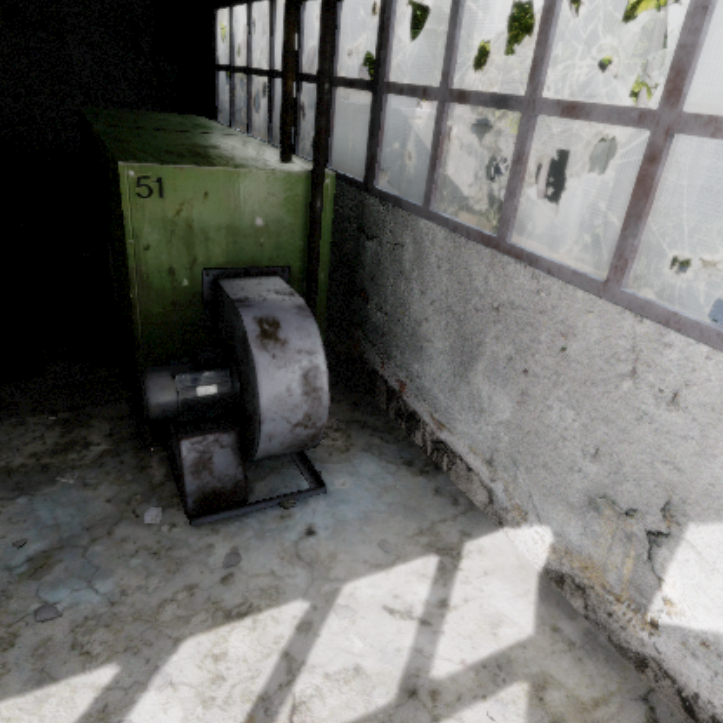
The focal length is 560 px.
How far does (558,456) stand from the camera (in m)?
4.68

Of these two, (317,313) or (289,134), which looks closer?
(289,134)

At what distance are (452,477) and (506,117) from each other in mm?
16264

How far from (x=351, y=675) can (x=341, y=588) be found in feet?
2.58

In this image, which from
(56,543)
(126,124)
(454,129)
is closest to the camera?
(56,543)

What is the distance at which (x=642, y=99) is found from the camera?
9.83 metres

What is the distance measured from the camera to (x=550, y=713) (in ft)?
12.7

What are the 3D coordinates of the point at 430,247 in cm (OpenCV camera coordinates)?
(76, -123, 604)

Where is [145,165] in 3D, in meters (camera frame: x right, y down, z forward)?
(-1.88, -1.70, 4.98)

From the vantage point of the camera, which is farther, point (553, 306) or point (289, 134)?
point (289, 134)

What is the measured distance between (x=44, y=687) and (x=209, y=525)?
174 centimetres

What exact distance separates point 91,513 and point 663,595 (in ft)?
16.1

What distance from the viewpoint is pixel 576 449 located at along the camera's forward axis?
4.50 meters

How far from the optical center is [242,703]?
12.4ft

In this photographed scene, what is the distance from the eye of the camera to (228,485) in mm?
5447

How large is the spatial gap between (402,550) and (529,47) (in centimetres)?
891

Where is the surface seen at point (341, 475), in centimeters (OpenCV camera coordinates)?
(-21, 126, 610)

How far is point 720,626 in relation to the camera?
3.55 metres

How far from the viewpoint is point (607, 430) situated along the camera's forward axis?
4.19 metres

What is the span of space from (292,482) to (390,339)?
223 cm

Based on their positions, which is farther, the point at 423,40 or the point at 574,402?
the point at 423,40

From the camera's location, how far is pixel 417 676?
404 centimetres

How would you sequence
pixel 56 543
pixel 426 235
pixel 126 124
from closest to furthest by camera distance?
1. pixel 56 543
2. pixel 426 235
3. pixel 126 124
